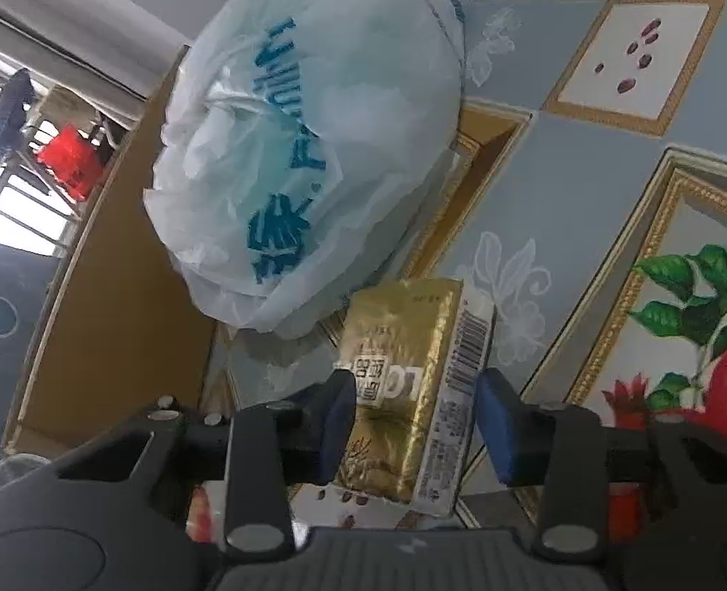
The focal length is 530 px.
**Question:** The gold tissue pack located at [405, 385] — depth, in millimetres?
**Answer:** Roughly 149 mm

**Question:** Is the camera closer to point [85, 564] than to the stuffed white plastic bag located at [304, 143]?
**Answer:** Yep

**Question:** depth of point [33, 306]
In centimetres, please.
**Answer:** Roughly 234.2 cm

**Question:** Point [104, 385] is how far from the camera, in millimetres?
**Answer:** Roughly 322 mm

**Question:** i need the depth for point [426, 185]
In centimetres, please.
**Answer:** Roughly 23.3 cm

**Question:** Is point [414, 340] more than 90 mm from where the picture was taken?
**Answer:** Yep

